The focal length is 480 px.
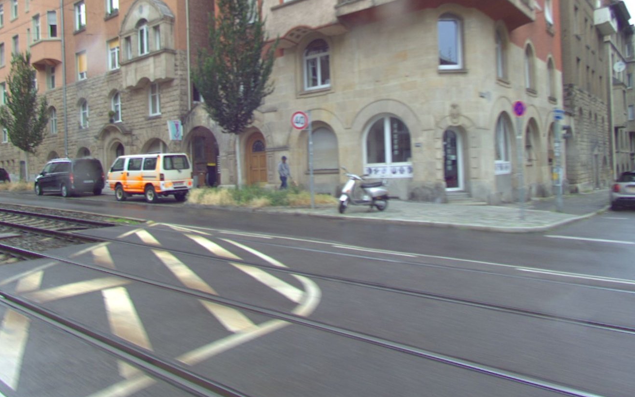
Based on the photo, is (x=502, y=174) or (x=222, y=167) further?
(x=222, y=167)

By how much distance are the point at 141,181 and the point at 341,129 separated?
8.35 metres

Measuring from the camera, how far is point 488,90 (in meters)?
17.7

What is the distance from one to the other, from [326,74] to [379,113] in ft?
19.0

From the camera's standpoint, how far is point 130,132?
1083 inches

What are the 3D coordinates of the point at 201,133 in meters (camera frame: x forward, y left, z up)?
(26.03, 6.40, 3.43)

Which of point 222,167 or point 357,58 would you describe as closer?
point 357,58

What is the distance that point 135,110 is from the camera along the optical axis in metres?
27.2

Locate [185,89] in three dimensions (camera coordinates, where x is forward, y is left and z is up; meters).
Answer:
(25.03, 7.03, 5.66)

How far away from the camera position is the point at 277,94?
20.7 m

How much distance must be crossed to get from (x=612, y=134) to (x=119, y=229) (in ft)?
151

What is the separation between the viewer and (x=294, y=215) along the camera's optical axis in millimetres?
13539

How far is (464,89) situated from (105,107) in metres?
22.1

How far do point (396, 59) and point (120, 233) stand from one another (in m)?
11.5

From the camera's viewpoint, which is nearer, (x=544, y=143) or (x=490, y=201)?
(x=490, y=201)

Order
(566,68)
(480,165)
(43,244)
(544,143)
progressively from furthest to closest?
(566,68)
(544,143)
(480,165)
(43,244)

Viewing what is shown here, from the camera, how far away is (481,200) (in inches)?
654

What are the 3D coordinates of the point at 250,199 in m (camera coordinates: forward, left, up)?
(16.09, 2.25, -0.02)

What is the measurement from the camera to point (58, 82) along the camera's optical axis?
32711 millimetres

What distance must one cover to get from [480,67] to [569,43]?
17.0m

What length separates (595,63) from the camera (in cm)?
3779

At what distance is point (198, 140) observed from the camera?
2606cm

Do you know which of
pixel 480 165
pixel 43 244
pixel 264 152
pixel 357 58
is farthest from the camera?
pixel 264 152
